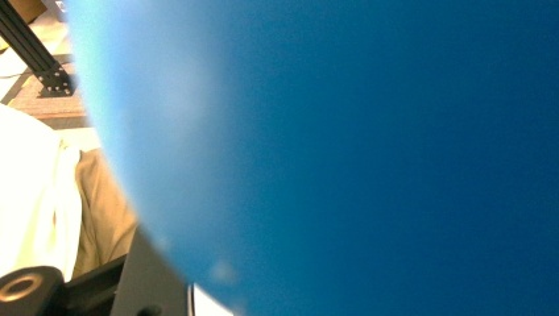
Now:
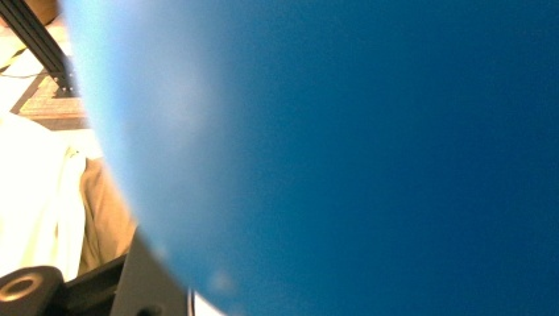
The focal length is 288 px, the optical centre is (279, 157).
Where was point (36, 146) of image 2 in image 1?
[30, 137]
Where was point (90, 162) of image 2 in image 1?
[84, 154]
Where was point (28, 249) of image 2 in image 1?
[27, 234]
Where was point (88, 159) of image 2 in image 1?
[82, 152]
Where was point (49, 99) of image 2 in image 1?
[33, 99]
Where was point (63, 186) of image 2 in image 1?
[59, 175]
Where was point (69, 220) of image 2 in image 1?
[66, 207]
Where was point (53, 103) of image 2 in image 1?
[38, 103]
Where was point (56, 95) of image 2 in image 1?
[40, 95]
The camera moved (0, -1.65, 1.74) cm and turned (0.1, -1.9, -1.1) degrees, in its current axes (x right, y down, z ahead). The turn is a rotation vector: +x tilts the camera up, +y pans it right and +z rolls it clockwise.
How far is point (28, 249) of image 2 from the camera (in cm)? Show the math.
In image 1: (27, 234)
Lens distortion: small
With the camera's turn undone = (27, 234) rotated by (-0.1, 1.9, 1.1) degrees = (42, 228)
Disparity in y = 228 - 249 = -21 px
Pixels from centre = 228 - 157 = 71 px
Depth = (focal length · move down - pixels from centre · move ahead) / disparity = (288 · (-1.65) - 71 · 1.74) / (-21) = (-475.2 - 123.54) / (-21) = -598.74 / (-21) = 28.5 cm
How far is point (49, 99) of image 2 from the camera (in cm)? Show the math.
In image 1: (33, 99)
Lens distortion: small
With the camera's turn undone = (33, 99) rotated by (-0.1, 1.9, 1.1) degrees = (50, 97)
Disparity in y = 97 - 99 = -2 px, too small to triangulate
Estimated depth ≈ 156.4 cm
